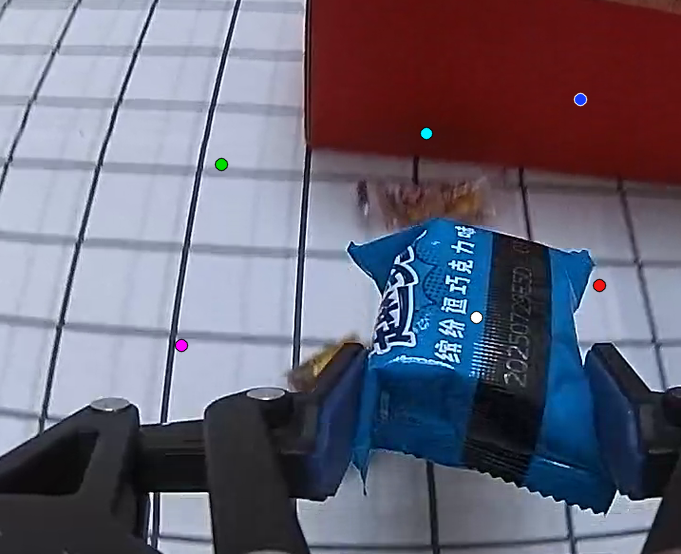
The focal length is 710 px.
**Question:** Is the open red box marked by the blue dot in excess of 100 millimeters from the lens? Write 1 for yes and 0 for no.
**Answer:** 1

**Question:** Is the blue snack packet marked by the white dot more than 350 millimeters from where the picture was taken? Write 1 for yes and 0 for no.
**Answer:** 0

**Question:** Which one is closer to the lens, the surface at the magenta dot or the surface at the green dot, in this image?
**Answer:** The surface at the magenta dot

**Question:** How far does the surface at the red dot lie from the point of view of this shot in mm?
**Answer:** About 283 millimeters

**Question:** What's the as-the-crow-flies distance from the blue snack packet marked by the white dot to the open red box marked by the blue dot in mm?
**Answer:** About 160 millimeters

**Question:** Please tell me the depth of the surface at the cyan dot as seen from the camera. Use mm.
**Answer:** About 297 millimeters

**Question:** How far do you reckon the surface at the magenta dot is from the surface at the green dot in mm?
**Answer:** About 87 millimeters

